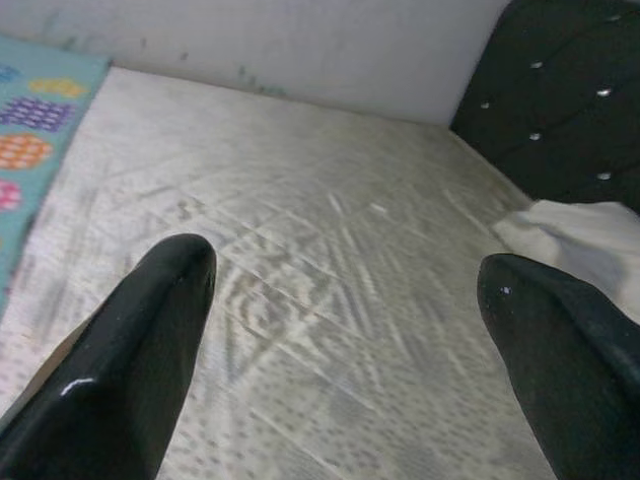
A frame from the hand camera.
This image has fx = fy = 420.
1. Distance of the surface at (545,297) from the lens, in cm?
Approximately 7.7 centimetres.
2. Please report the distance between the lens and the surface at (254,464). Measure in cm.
I'd estimate 43.3 centimetres.
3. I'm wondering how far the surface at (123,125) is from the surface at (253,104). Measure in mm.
Close to 440 millimetres.
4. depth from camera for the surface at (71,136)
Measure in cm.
83.9 centimetres or so.
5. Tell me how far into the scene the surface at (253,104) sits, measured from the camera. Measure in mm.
The surface at (253,104) sits about 1272 millimetres away.
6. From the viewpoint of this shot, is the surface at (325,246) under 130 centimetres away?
Yes
